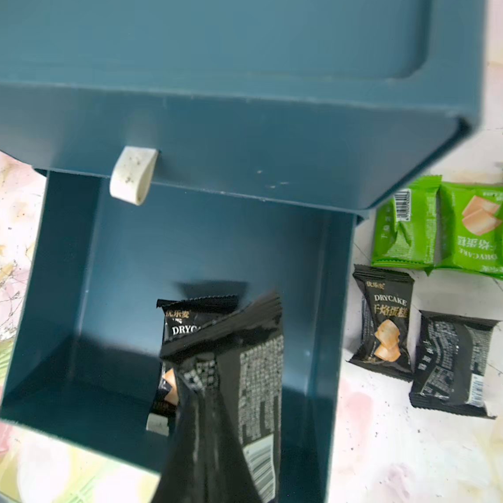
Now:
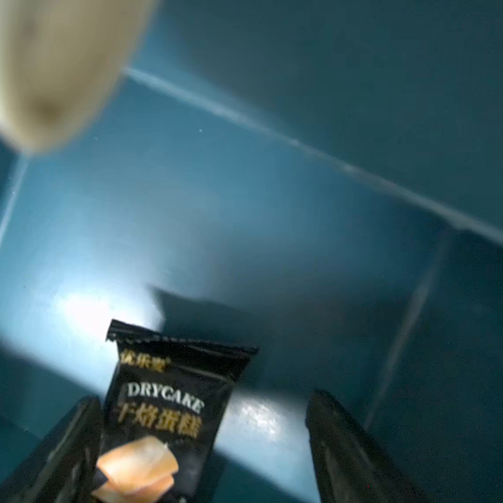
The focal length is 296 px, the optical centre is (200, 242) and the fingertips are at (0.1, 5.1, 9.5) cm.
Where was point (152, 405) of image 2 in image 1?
[186, 336]
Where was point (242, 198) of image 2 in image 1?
[214, 227]
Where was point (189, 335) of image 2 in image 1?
[201, 296]
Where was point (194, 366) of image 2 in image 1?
[206, 311]
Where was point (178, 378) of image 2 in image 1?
[198, 319]
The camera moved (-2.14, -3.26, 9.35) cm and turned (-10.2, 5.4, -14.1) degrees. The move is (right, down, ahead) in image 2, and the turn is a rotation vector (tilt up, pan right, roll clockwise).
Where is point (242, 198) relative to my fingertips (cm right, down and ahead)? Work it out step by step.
Match in image 1: (214, 227)
Lens distortion: small
Corrected for the turn = (214, 227) rotated by (10.2, -5.4, 14.1) degrees = (196, 174)
Shift in x = 196 - 242 = -46 px
Pixels from centre = 196 - 200 = -4 px
Depth = (focal length * move right - pixels from centre * move ahead) / shift = (296 * (-2.14) - (-4) * 9.35) / (-46) = (-633.44 - (-37.4)) / (-46) = -596.04 / (-46) = 13.0 cm
Right of the camera = (x - centre x) * depth / focal length = (242 - 200) * 13.0 / 296 = 1.8 cm
Down from the camera = (y - centre y) * depth / focal length = (198 - 242) * 13.0 / 296 = -1.9 cm
Offset = (right, down, depth) - fingertips = (1.8, -1.9, 13.0) - (0.1, 5.1, 9.5) = (1.7, -7.0, 3.5) cm
Is that point where the fingertips would close? no
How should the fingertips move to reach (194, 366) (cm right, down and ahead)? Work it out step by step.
Match in image 1: (206, 311)
Lens distortion: small
Corrected for the turn = (206, 311) rotated by (10.2, -5.4, 14.1) degrees = (168, 254)
Shift in y = 254 - 366 = -112 px
Pixels from centre = 254 - 242 = 12 px
Depth = (focal length * move down - pixels from centre * move ahead) / shift = (296 * (-3.26) - 12 * 9.35) / (-112) = (-964.96 - 112.2) / (-112) = -1077.16 / (-112) = 9.6 cm
Right of the camera ~ -0.2 cm
Down from the camera ~ 3.8 cm
Offset = (right, down, depth) - fingertips = (-0.2, 3.8, 9.6) - (0.1, 5.1, 9.5) = (-0.3, -1.3, 0.1) cm
Is that point where the fingertips would close? maybe
